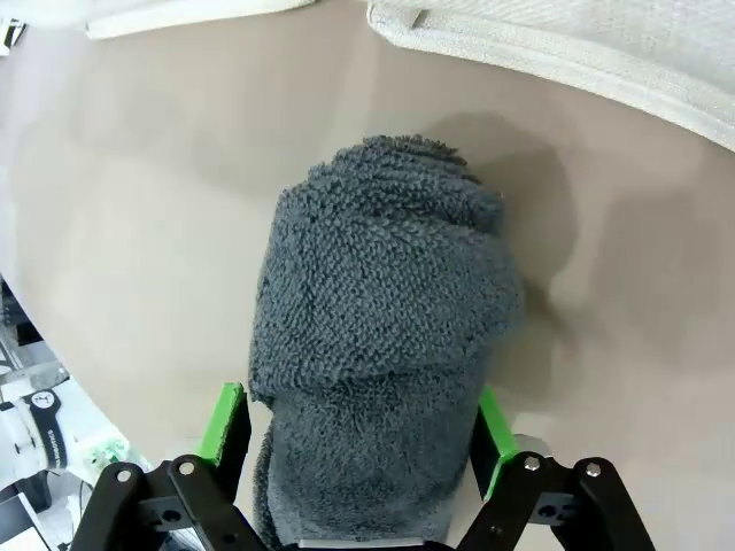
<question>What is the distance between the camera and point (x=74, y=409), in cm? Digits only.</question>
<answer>48</answer>
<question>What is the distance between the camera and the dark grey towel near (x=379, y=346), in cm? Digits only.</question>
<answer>9</answer>
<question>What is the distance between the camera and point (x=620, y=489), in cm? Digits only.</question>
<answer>8</answer>
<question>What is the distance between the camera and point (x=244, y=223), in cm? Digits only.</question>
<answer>20</answer>
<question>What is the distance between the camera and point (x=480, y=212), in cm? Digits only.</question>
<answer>10</answer>
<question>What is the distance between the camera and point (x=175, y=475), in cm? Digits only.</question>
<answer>9</answer>
